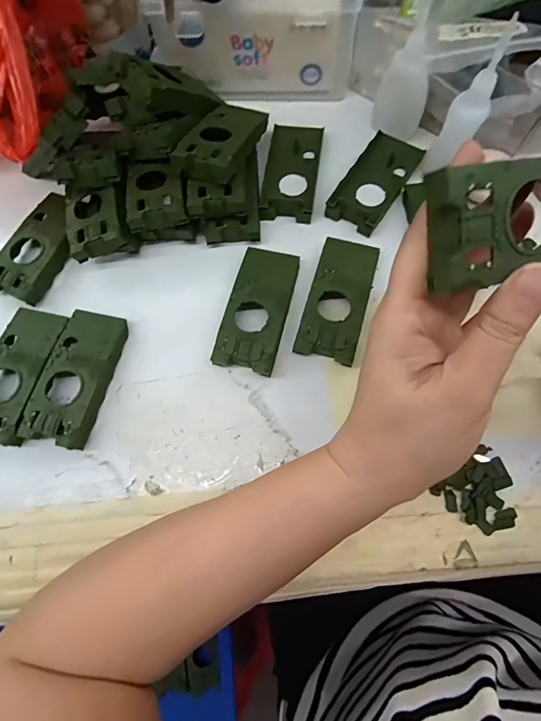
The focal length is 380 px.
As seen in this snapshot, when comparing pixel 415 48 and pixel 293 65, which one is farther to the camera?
pixel 293 65

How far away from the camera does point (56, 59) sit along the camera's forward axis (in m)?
0.33

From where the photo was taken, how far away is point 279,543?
18.0 cm

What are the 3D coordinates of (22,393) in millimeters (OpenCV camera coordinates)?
(-184, 25, 281)

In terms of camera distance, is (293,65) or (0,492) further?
(293,65)

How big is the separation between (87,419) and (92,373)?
35 millimetres

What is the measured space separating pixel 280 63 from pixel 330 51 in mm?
48

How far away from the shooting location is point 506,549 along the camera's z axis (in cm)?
25.0

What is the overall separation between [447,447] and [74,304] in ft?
0.96

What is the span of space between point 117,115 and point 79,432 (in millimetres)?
252

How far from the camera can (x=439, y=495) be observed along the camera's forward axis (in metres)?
0.26

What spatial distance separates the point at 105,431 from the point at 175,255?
0.513 feet

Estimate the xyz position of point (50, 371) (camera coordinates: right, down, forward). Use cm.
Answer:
(-16.6, 0.8, 28.4)

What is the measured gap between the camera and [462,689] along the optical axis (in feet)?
0.68

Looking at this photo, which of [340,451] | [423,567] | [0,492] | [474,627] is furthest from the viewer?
[474,627]

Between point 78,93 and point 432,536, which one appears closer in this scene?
point 432,536

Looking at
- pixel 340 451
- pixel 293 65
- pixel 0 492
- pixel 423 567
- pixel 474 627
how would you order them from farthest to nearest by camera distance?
pixel 293 65 > pixel 474 627 > pixel 0 492 > pixel 423 567 > pixel 340 451

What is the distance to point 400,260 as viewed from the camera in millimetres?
165

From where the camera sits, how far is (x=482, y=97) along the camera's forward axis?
0.934 ft

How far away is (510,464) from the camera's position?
10.46 inches

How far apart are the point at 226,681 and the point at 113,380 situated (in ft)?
1.18

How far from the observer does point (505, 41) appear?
0.26 meters

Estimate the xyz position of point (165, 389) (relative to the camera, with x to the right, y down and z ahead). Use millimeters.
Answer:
(-82, 22, 294)
